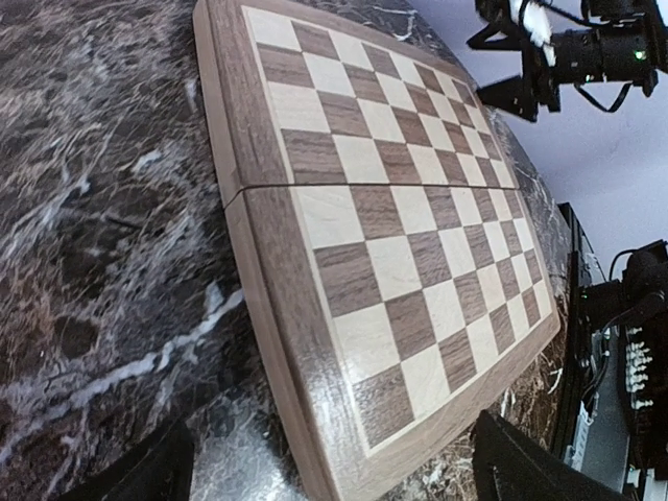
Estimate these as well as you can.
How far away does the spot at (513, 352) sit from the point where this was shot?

Approximately 8.8 inches.

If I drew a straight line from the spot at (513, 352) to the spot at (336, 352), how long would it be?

About 6.1 inches.

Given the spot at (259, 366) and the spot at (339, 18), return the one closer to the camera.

Going with the spot at (259, 366).

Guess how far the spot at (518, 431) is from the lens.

Looks like 2.9 inches.

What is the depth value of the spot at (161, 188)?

Looks like 5.7 inches.

